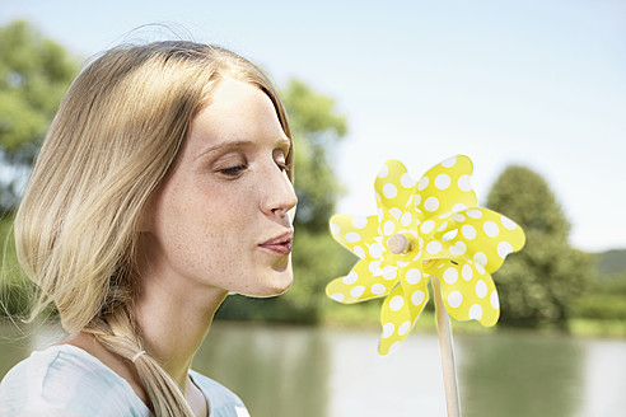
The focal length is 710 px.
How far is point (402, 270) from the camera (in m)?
0.946
